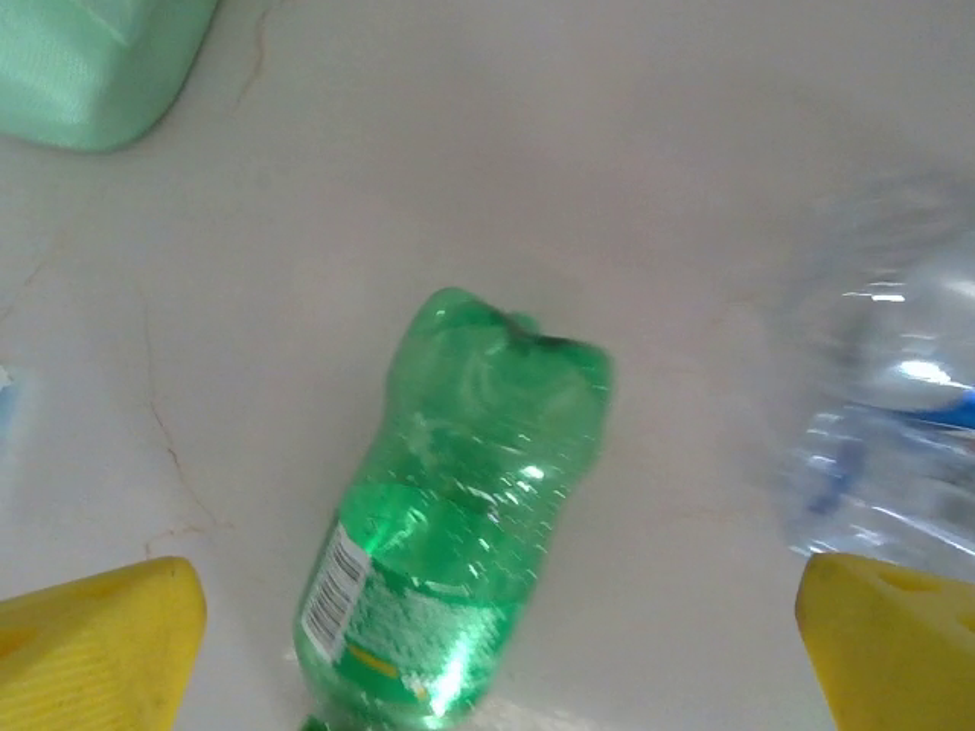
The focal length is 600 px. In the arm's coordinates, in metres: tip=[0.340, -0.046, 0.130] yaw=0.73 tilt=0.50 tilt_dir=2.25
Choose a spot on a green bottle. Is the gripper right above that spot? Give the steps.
Green bottle: pixel (431, 556)
Spot straight below the gripper: (492, 518)
Error right in the picture ≈ -0.015 m
Error up in the picture ≈ -0.009 m
Picture right, in the arm's axes = (cos(yaw), sin(yaw)) = (cos(0.73), sin(0.73)) = (0.745, 0.667)
Picture up, in the arm's axes = (-sin(yaw), cos(yaw)) = (-0.667, 0.745)
Move = error right * picture right + error up * picture up = -0.015 * (0.745, 0.667) + (-0.009) * (-0.667, 0.745) = (-0.005, -0.017) m
New position = tip + move = (0.340, -0.046) + (-0.005, -0.017) = (0.335, -0.063) m
Distance to move = sqrt((-0.005)^2 + (-0.017)^2) = 0.018 m
Lined up (within 0.02 m)? 0.018 < 0.02, so yes
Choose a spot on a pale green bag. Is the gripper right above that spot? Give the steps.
Pale green bag: pixel (93, 69)
Spot straight below the gripper: (492, 518)
Error right in the picture ≈ -0.114 m
Error up in the picture ≈ 0.126 m
Picture right, in the arm's axes = (cos(yaw), sin(yaw)) = (cos(0.73), sin(0.73)) = (0.745, 0.667)
Picture up, in the arm's axes = (-sin(yaw), cos(yaw)) = (-0.667, 0.745)
Move = error right * picture right + error up * picture up = -0.114 * (0.745, 0.667) + 0.126 * (-0.667, 0.745) = (-0.169, 0.018) m
New position = tip + move = (0.340, -0.046) + (-0.169, 0.018) = (0.171, -0.028) m
Distance to move = sqrt((-0.169)^2 + 0.018^2) = 0.170 m
Lined up (within 0.02 m)? 0.170 >= 0.02, so no
